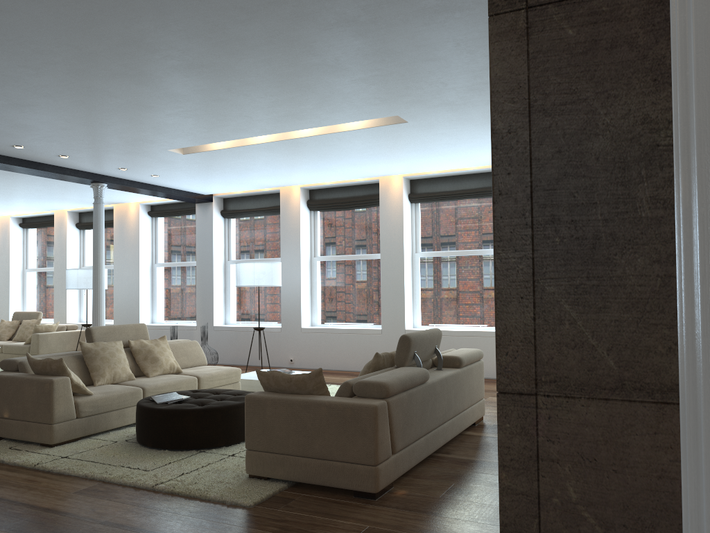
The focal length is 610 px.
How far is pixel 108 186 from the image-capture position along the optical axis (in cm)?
925

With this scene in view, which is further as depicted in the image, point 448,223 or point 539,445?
point 448,223

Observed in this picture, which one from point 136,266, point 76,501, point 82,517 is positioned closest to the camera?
point 82,517

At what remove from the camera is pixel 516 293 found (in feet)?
5.27

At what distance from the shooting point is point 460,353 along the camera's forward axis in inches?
221

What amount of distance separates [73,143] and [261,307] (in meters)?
4.72

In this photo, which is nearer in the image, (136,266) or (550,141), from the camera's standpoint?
(550,141)

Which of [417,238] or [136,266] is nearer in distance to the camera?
[417,238]

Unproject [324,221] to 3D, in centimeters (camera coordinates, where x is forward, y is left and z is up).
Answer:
(1041, 51, 77)

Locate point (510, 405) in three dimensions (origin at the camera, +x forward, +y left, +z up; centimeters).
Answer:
(161, -41, -36)

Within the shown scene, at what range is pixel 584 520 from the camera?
59.7 inches

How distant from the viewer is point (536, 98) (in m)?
1.60

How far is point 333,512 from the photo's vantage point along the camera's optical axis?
3.59 metres

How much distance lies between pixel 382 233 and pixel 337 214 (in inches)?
44.6

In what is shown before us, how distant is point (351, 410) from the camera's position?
3843mm

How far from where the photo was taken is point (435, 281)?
946 cm

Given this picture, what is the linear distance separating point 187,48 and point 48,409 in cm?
314

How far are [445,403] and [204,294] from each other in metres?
7.05

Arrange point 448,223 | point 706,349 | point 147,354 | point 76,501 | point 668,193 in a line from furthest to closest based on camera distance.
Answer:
point 448,223 → point 147,354 → point 76,501 → point 668,193 → point 706,349

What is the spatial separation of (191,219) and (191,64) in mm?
7411

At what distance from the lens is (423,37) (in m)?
4.17

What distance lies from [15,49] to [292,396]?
307 centimetres

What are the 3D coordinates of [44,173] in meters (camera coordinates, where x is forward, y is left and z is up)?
(8.21, 4.14, 1.24)
